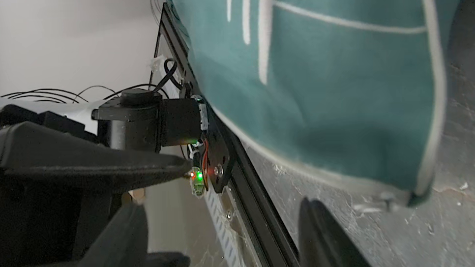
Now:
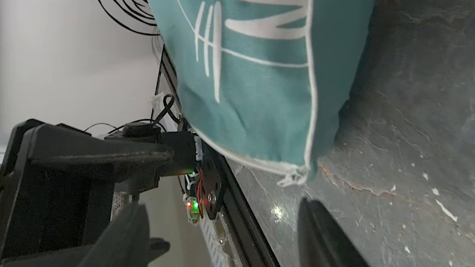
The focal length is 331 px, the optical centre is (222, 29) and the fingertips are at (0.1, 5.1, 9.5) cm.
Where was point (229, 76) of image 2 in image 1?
[285, 45]
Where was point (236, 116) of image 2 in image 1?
[295, 107]
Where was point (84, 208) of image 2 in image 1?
[75, 217]
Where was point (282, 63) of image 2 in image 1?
[382, 26]
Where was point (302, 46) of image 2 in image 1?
out of view
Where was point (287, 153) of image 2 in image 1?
[382, 168]
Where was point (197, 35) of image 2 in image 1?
out of view
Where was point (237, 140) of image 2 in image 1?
[293, 142]
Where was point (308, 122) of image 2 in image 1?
[427, 123]
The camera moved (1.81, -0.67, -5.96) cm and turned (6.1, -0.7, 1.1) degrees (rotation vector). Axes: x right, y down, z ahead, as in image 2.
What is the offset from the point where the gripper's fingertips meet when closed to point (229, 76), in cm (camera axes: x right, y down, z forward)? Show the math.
Same point in image 1: (285, 45)
Lens distortion: small
With the camera's turn undone = (285, 45) rotated by (-6.1, 0.7, -1.1) degrees = (291, 79)
Disparity in x = 291 - 229 = 62 px
Pixels from centre = 291 - 222 = 69 px
Depth = (focal length * move right - pixels from centre * move ahead) / disparity = (331 * 1.81 - 69 * (-5.96)) / 62 = (599.11 - (-411.24)) / 62 = 1010.35 / 62 = 16.3 cm
Right of the camera = (x - centre x) * depth / focal length = (229 - 222) * 16.3 / 331 = 0.3 cm
Down from the camera = (y - centre y) * depth / focal length = (76 - 29) * 16.3 / 331 = 2.3 cm
Offset = (right, down, depth) - fingertips = (0.3, 2.3, 16.3) - (0.1, 5.1, 9.5) = (0.2, -2.8, 6.8) cm
Would closing now pinch that exact spot? no
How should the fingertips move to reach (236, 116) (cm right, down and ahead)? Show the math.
Same point in image 1: (295, 107)
Lens distortion: small
With the camera's turn undone = (295, 107) rotated by (-6.1, 0.7, -1.1) degrees = (304, 144)
Disparity in x = 304 - 236 = 68 px
Pixels from centre = 304 - 222 = 82 px
Depth = (focal length * move right - pixels from centre * move ahead) / disparity = (331 * 1.81 - 82 * (-5.96)) / 68 = (599.11 - (-488.72)) / 68 = 1087.83 / 68 = 16.0 cm
Right of the camera ≈ 0.7 cm
Down from the camera ≈ 3.9 cm
Offset = (right, down, depth) - fingertips = (0.7, 3.9, 16.0) - (0.1, 5.1, 9.5) = (0.6, -1.2, 6.5) cm
Would closing now pinch that exact spot? no
